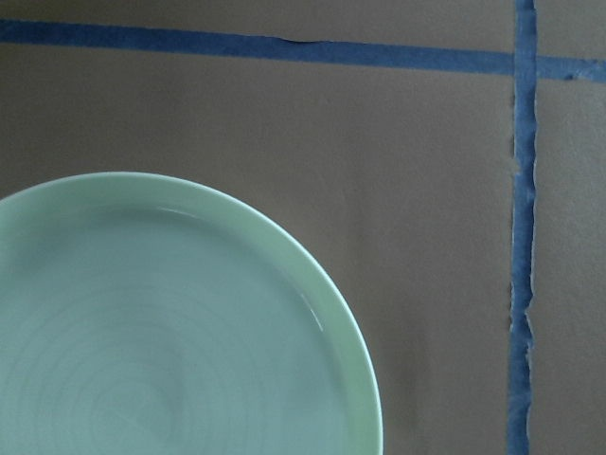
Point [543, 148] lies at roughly 18 centimeters from the camera.
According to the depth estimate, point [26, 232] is 16 centimeters from the camera.
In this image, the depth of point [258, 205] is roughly 18 centimeters.
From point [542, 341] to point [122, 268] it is 17 centimeters.
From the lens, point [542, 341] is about 18 centimeters away.
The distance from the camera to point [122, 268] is 17 centimeters.
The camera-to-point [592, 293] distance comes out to 18 centimeters.
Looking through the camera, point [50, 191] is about 16 centimeters away.
